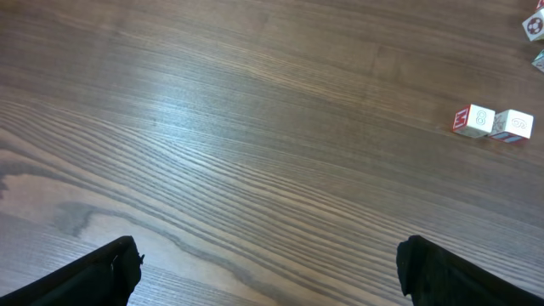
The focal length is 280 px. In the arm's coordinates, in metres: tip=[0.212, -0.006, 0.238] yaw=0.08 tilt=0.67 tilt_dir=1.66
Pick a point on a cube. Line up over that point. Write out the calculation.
Cube: pixel (474, 117)
Where the gripper would land: (273, 224)
Error right in the picture ≈ 0.245 m
Error up in the picture ≈ 0.128 m
Picture right, in the arm's axes = (cos(yaw), sin(yaw)) = (cos(0.08), sin(0.08)) = (0.997, 0.080)
Picture up, in the arm's axes = (-sin(yaw), cos(yaw)) = (-0.080, 0.997)
Move = error right × picture right + error up × picture up = 0.245 × (0.997, 0.080) + 0.128 × (-0.080, 0.997) = (0.234, 0.147) m
Target = tip + move = (0.212, -0.006) + (0.234, 0.147) = (0.446, 0.141) m
Distance to move = √(0.234² + 0.147²) = 0.276 m
Lined up already (within 0.02 m)? 0.276 ≥ 0.02, so no
